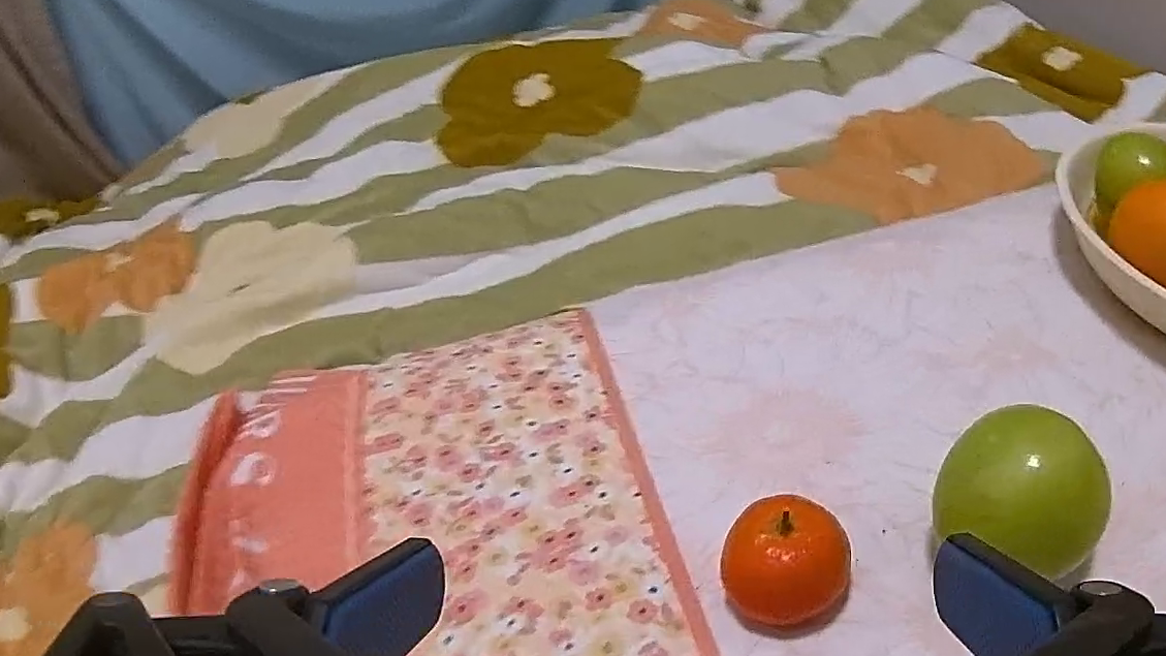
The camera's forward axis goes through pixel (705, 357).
What is the camera-relative position of the green apple, in mm, with the axes x right, y down, z forward?
(92, 33, 198)
Relative to the camera, where is the small mandarin? Axes are x right, y down, z forward; units are mm.
(28, 53, 214)
